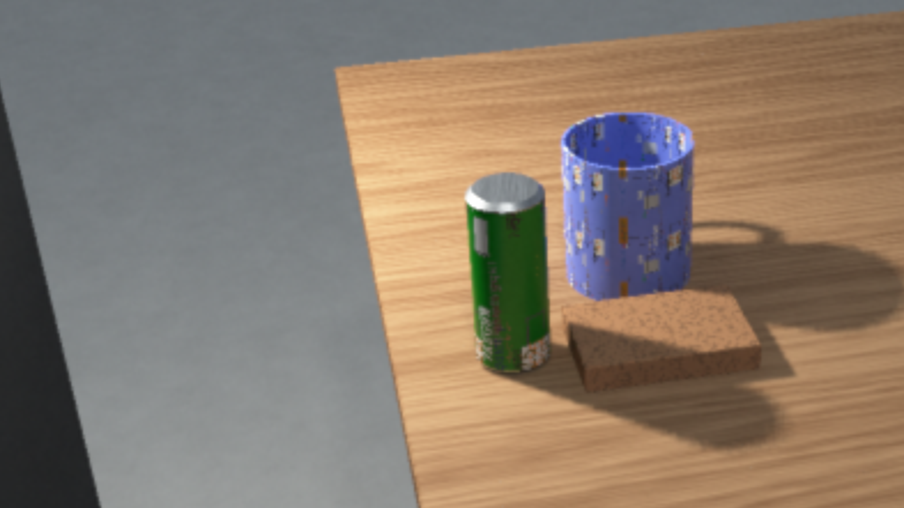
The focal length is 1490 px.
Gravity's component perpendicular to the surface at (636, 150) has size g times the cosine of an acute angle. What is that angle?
90 deg
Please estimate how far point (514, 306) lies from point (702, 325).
14 cm
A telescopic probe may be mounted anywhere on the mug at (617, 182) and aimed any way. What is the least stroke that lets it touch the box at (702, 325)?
2 cm
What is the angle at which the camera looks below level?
30 deg
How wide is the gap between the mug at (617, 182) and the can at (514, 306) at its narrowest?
7 cm
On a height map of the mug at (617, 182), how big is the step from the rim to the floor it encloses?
11 cm
